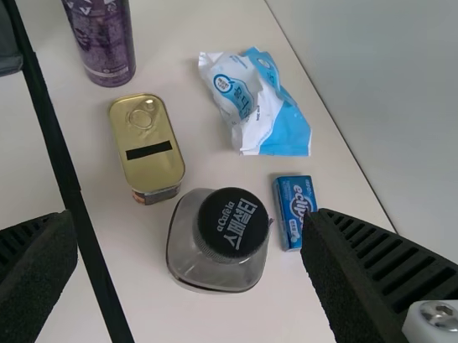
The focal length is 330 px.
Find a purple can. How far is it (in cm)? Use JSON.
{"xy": [99, 20], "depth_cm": 28.3}
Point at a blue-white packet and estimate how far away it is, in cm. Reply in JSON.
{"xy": [263, 116], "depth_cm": 31.5}
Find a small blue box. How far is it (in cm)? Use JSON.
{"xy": [294, 199], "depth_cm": 34.3}
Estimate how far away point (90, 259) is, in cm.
31.3
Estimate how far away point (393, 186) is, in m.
0.356
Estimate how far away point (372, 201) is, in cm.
37.5
